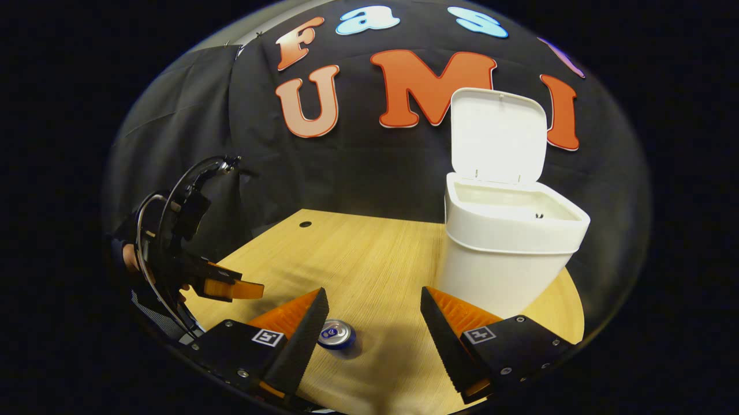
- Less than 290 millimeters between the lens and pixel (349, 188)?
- No
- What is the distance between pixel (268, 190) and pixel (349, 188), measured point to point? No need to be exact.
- It's about 420 millimeters.
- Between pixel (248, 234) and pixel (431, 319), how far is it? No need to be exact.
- Approximately 935 millimeters.
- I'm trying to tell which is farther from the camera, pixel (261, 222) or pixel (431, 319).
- pixel (261, 222)
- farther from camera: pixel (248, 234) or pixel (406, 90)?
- Pixel (248, 234) is deeper.
